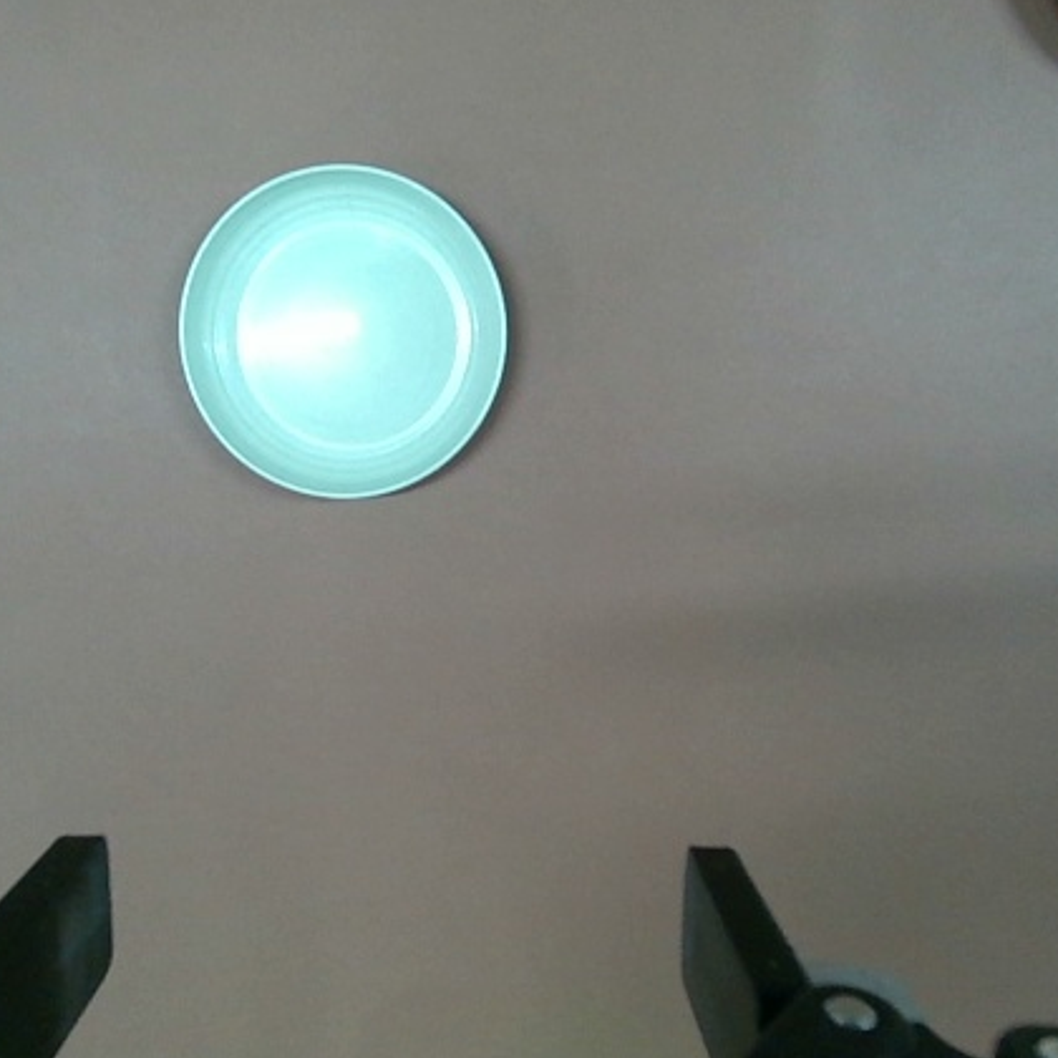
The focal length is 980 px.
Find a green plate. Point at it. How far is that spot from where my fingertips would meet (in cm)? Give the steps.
Where the fingertips would meet: at (397, 893), depth ≈ 16.4 cm
Green plate: at (341, 326), depth ≈ 61.3 cm
Ahead = object depth - fingertip depth = 61.3 - 16.4 = 44.9 cm
Right of the fingertips ≈ -6.3 cm
Down from the fingertips ≈ -18.7 cm
Straight-line distance = sqrt(ahead^2 + right^2 + down^2) = sqrt(44.9^2 + (-6.3)^2 + (-18.7)^2) = 49.0 cm
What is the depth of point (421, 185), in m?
0.604
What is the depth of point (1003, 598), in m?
0.628
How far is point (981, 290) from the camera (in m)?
0.603
